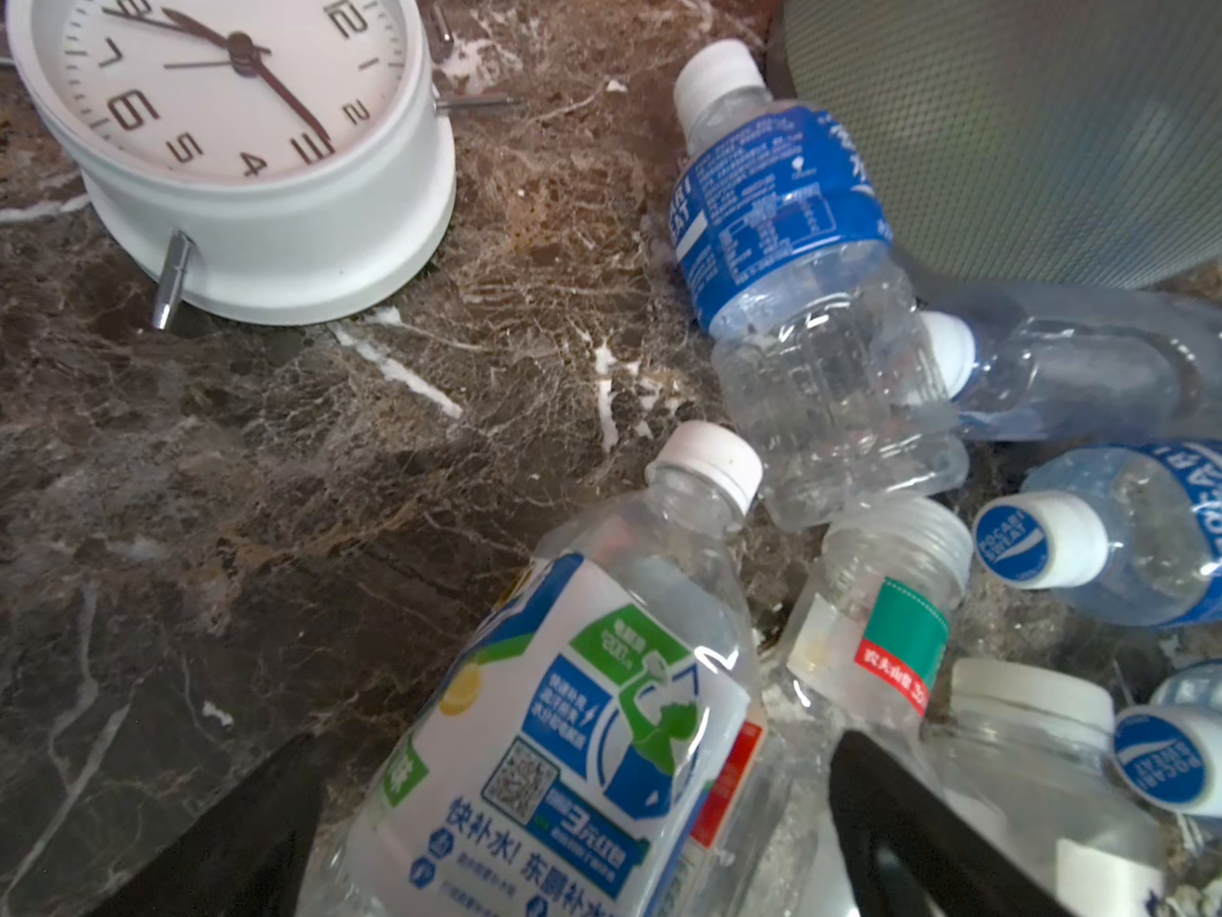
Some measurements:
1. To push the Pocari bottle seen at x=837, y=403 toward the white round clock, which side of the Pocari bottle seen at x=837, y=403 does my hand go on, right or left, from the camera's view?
right
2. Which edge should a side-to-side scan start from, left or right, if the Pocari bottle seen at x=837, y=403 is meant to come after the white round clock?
left
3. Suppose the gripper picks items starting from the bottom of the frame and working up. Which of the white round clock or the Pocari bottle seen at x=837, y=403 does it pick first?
the Pocari bottle
